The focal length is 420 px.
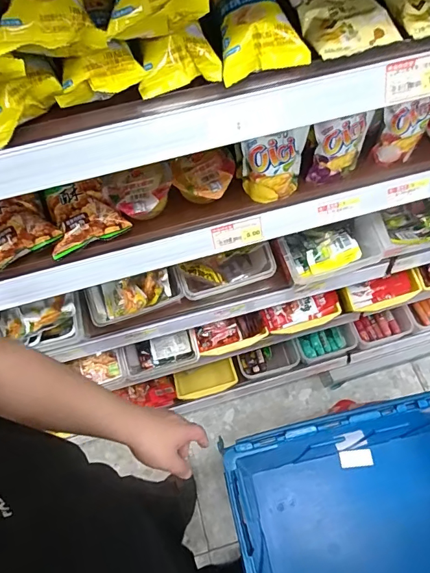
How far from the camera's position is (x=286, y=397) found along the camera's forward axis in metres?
1.389

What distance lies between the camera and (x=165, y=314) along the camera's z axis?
2.651 feet

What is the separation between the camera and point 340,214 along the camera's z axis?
59.5cm

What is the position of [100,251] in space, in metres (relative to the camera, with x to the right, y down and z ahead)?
(-0.149, -0.046, 0.557)

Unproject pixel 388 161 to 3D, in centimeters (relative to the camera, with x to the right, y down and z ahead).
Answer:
(24.8, -17.9, 59.3)

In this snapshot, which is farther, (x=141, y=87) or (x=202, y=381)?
(x=202, y=381)

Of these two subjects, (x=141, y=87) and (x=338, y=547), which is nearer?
(x=141, y=87)

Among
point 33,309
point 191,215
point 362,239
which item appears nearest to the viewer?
point 191,215

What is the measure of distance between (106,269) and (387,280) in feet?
2.368

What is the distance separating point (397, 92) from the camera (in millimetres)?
422

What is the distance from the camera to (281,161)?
0.521 m

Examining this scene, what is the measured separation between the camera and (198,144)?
40.4 cm

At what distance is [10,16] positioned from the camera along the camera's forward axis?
0.310m

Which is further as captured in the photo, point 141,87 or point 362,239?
point 362,239

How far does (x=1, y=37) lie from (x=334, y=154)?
1.282 feet

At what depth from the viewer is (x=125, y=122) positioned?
38.5cm

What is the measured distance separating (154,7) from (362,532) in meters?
0.927

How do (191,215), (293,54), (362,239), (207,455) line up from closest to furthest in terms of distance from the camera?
(293,54) → (191,215) → (362,239) → (207,455)

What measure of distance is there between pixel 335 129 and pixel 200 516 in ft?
3.842

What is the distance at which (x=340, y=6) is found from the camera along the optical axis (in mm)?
425

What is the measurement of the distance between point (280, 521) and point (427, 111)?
0.768 meters

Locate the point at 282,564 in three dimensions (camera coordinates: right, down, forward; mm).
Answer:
(128, 528, 814)

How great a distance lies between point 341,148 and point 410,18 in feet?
0.520
